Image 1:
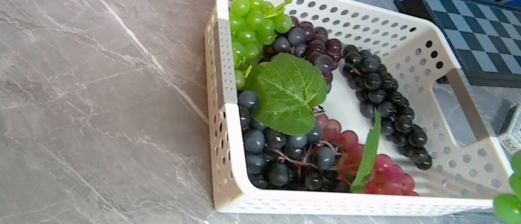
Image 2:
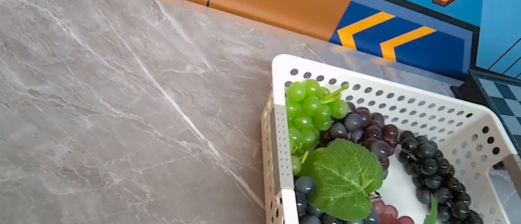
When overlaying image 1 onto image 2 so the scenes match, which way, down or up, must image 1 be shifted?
Down

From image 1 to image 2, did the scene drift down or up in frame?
Down

